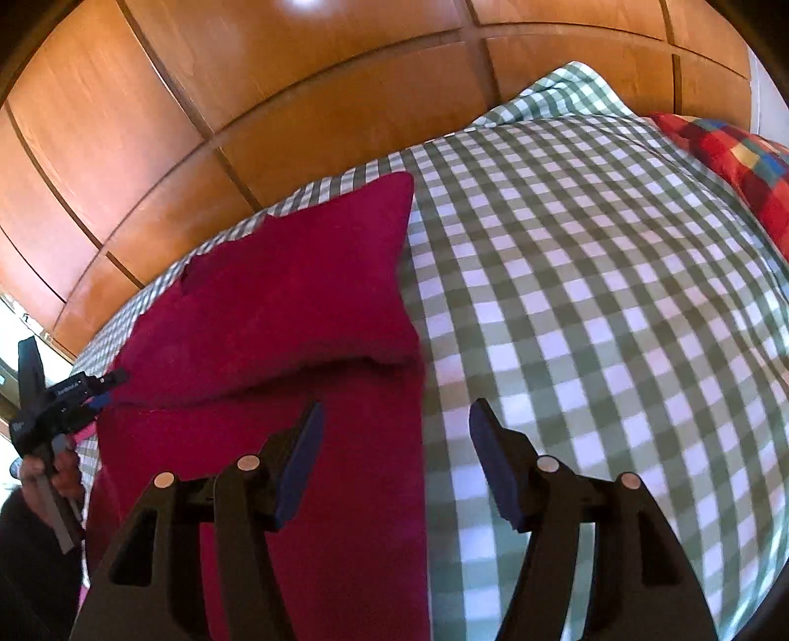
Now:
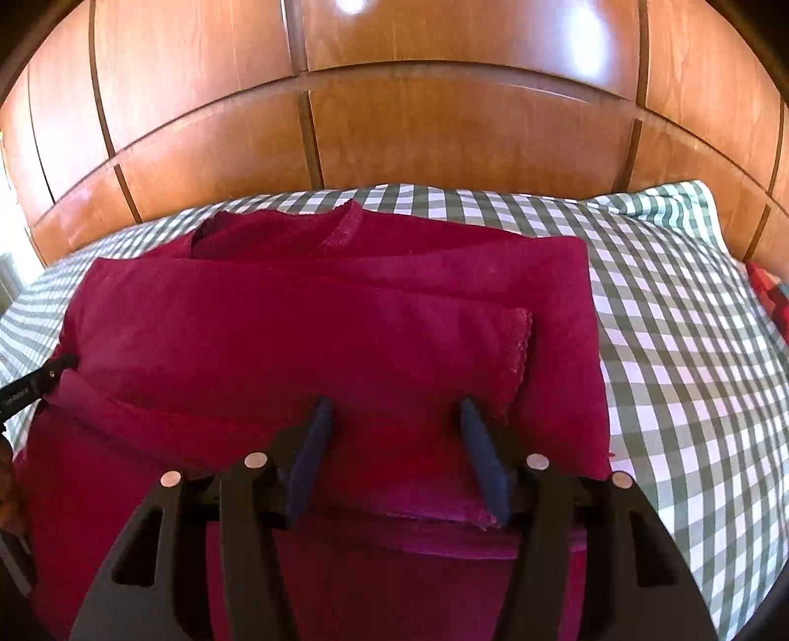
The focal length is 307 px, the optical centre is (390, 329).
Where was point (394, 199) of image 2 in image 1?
[300, 199]
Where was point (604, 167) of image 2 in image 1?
[469, 93]
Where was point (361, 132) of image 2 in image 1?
[269, 158]
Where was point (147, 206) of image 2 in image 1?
[143, 272]
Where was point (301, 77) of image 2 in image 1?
[211, 138]
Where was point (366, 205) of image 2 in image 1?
[282, 212]
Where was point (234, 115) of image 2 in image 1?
[178, 184]
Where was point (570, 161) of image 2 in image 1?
[438, 103]
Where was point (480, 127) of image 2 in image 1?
[350, 114]
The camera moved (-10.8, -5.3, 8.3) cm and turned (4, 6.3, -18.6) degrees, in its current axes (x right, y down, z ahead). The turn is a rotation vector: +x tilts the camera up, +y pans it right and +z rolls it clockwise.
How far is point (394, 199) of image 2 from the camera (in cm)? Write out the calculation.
Match in image 1: (300, 199)
Lens distortion: too large to triangulate
Depth ≈ 29.6 cm
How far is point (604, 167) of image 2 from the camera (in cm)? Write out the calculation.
Match in image 1: (469, 93)
Lens distortion: too large to triangulate
Depth ≈ 29.5 cm
